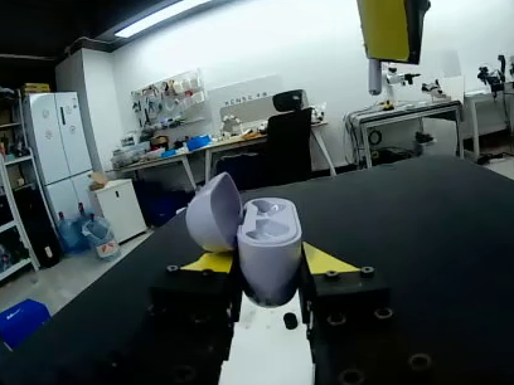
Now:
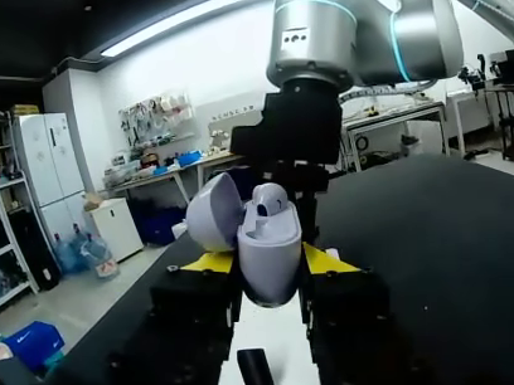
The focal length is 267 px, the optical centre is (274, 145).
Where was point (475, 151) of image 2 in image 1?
[490, 155]
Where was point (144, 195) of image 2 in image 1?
[151, 177]
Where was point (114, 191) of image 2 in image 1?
[121, 172]
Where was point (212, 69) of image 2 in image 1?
[226, 54]
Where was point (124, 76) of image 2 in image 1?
[138, 56]
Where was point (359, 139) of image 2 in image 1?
[372, 132]
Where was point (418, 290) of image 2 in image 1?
[405, 333]
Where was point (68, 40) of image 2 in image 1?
[82, 20]
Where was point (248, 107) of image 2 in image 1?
[262, 94]
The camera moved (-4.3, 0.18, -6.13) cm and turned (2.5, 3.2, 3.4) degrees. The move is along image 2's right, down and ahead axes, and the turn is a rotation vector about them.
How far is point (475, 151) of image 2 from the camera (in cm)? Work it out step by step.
Same point in image 1: (490, 155)
Lens distortion: too large to triangulate
Depth by eye ~ 254.7 cm
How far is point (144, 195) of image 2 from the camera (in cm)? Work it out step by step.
Same point in image 1: (151, 177)
Lens distortion: too large to triangulate
Depth by eye ~ 320.2 cm
